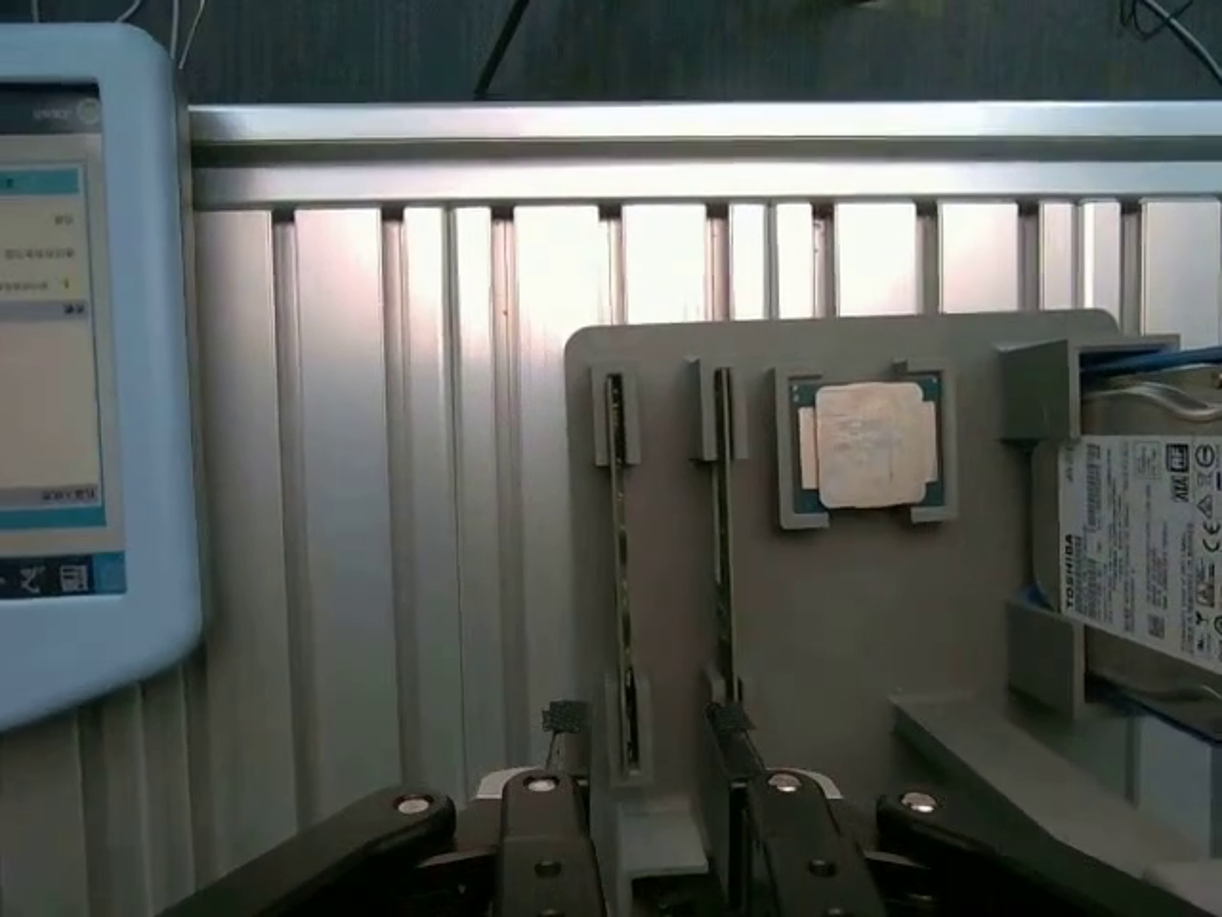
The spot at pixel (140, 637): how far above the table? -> 36 millimetres
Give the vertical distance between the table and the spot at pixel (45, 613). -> 36 millimetres
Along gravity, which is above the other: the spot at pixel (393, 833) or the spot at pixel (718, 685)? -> the spot at pixel (393, 833)
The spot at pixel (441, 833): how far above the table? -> 188 millimetres
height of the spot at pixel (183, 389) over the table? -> 29 millimetres
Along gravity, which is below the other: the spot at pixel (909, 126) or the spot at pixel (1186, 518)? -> the spot at pixel (909, 126)
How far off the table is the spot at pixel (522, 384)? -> 0 millimetres
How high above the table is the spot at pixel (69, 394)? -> 32 millimetres
